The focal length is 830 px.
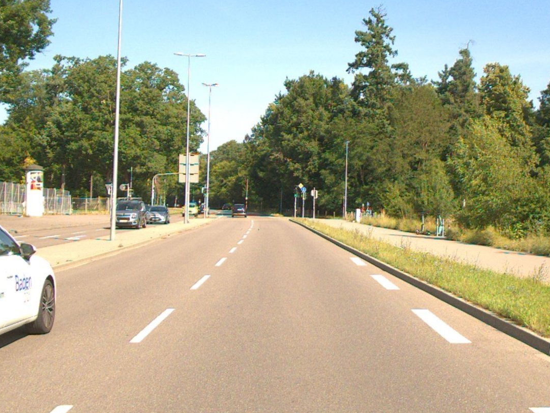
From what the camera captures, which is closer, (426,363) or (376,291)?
(426,363)

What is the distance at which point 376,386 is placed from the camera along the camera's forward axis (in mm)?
7099

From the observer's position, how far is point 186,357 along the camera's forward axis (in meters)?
8.52

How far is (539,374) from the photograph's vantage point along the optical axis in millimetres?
7485

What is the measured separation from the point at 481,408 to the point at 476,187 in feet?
111

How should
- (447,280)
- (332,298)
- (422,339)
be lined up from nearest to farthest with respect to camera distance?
(422,339) < (332,298) < (447,280)

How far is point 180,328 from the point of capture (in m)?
10.4

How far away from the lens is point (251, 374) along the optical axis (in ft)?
24.9

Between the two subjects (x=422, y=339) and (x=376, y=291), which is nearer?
(x=422, y=339)

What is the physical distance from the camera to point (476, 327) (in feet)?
34.2

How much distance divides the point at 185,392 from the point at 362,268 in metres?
13.5

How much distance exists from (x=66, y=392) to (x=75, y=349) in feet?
7.21

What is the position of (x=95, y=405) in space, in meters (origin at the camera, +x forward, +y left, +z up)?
(6.39, 1.37, -1.45)

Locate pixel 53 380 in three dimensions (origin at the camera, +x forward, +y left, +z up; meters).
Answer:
(7.36, 1.94, -1.46)

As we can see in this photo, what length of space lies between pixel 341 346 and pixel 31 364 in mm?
3275

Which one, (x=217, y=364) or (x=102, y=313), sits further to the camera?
(x=102, y=313)

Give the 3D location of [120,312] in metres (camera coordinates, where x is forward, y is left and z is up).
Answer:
(12.19, 2.26, -1.47)

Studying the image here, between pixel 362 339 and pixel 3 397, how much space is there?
4271mm

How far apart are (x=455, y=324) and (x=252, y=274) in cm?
834

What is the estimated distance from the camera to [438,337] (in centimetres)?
969

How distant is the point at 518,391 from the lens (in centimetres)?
681

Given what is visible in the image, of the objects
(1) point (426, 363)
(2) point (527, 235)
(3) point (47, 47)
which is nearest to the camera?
(1) point (426, 363)

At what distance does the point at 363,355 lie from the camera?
849 centimetres
